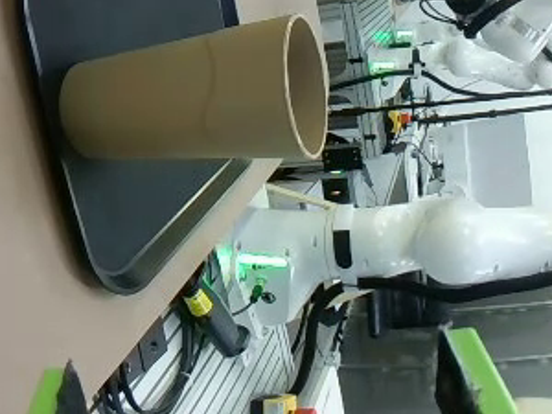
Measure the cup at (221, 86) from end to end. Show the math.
Physical size ≈ 17.1 cm
Opposite edges: (61, 86), (326, 86)
Size in pixels = 326 − 61 = 265 px
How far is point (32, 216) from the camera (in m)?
0.39
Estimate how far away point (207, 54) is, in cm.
38.1
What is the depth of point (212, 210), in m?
0.61
